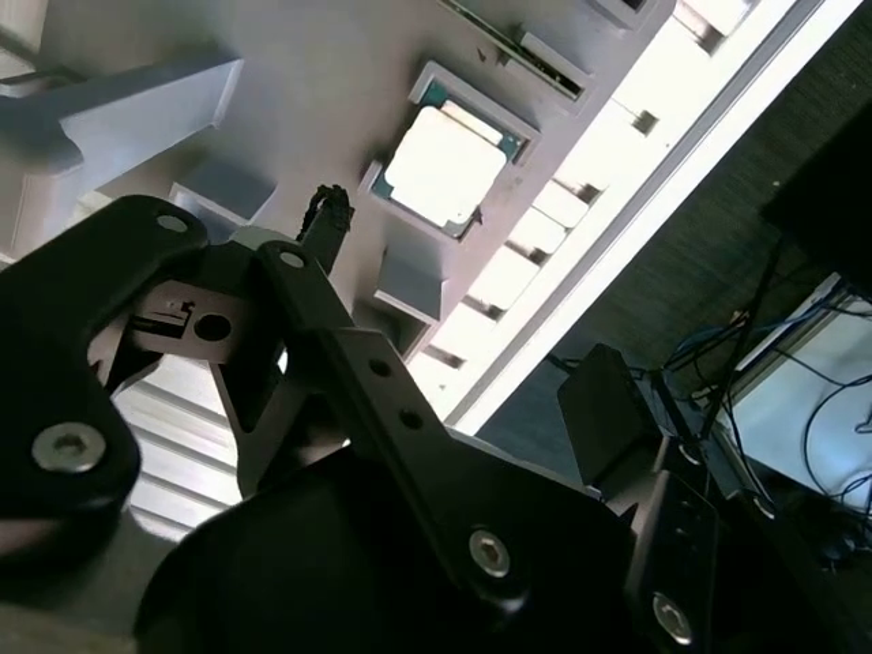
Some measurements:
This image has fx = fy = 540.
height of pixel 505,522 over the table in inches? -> 8.1 in
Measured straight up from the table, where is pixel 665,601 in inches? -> 8.3 in
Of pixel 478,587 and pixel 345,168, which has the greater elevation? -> pixel 478,587
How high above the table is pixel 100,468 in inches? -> 8.3 in
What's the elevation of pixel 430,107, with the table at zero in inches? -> 0.7 in
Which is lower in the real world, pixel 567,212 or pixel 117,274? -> pixel 567,212
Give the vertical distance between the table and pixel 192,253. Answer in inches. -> 6.3 in
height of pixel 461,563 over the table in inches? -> 8.4 in
